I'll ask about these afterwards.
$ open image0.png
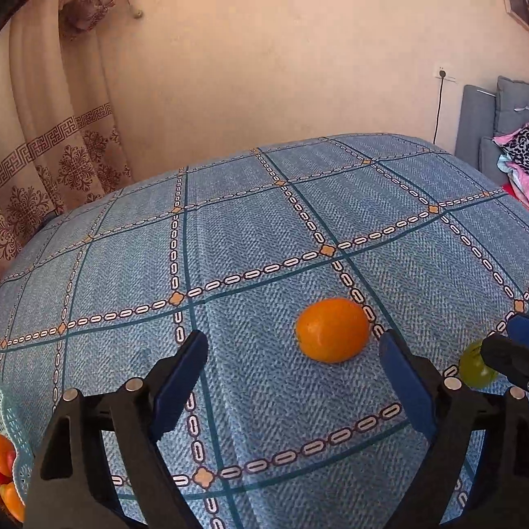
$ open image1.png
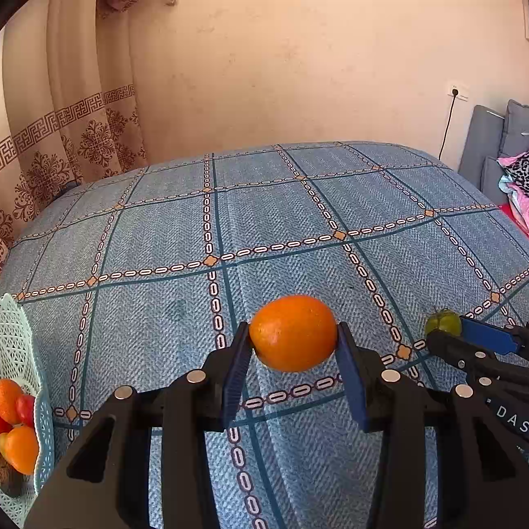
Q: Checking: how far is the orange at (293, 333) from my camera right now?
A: It's about 104 millimetres away.
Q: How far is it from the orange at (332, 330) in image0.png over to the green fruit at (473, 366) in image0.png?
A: I'd say 90 millimetres.
